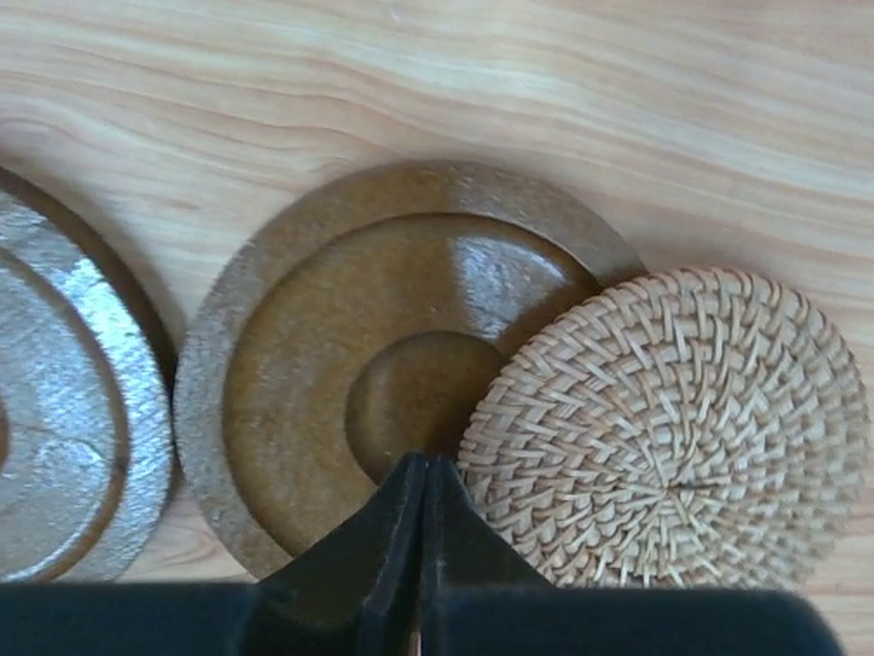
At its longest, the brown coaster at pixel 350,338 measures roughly 3.7 in.
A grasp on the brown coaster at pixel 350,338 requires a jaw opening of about 2.3 in.
